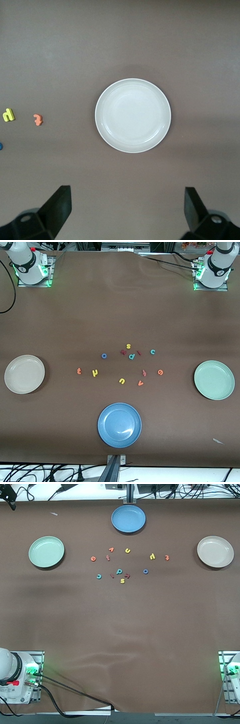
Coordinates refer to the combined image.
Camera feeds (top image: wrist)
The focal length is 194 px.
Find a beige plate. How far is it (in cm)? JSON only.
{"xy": [133, 115], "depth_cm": 52.4}
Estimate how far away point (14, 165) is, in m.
0.56
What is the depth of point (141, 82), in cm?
49.3
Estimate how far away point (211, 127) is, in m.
0.54
